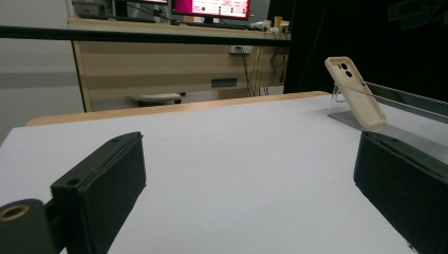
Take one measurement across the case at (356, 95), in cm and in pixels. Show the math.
Real size ≈ 17.3 cm
Edge pixels: (332, 57), (377, 128)
Size in the image = √((377 − 332)² + (128 − 57)²) = 84 px
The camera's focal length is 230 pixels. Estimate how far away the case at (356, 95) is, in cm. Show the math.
Distance = focal length × real size ÷ size in the image = 230 × 17.3 ÷ 84 = 47.4 cm
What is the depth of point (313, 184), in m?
0.272
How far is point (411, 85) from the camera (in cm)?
116.1
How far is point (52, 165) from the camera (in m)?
0.267
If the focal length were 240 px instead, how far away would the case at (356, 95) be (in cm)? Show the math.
Distance = focal length × real size ÷ size in the image = 240 × 17.3 ÷ 84 = 49.4 cm
